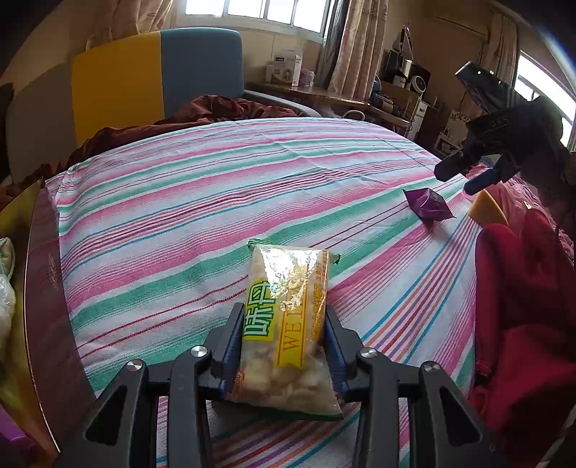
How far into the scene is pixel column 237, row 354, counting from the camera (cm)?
8.6 centimetres
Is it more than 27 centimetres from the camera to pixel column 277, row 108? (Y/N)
Y
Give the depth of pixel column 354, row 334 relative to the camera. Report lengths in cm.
8.7 centimetres
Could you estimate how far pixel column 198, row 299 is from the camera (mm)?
123 millimetres
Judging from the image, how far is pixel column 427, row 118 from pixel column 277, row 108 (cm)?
237.8 centimetres
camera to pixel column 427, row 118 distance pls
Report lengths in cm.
182.2 centimetres
